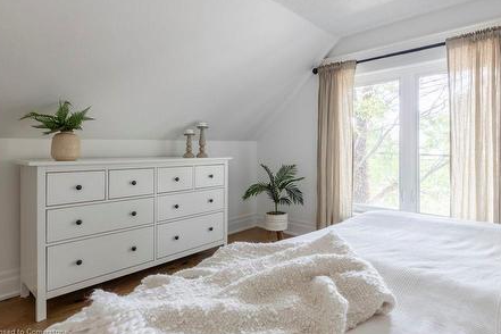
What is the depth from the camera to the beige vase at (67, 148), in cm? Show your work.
Edges: (50, 146), (80, 146)
Real span across the line of sight ≈ 20.3 cm
Span in pixels = 80 - 50 = 30 px
Focal length ≈ 310 px
Depth = focal length × real span / span in pixels = 310 × 20.3 / 30 = 209.8 cm
